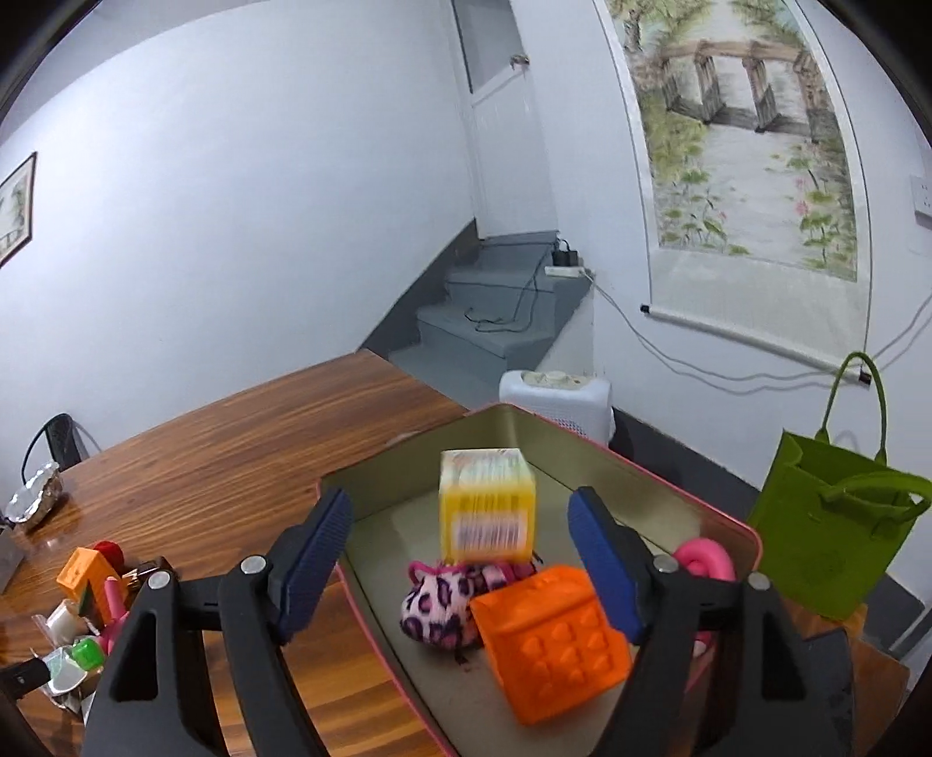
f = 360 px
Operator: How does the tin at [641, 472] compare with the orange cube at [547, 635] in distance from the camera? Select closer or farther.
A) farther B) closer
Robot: A) farther
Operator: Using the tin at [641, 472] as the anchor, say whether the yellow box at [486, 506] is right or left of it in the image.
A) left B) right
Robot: A) left
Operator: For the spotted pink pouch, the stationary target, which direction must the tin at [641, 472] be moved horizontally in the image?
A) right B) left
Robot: B) left
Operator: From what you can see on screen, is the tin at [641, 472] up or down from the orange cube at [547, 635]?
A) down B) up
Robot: B) up
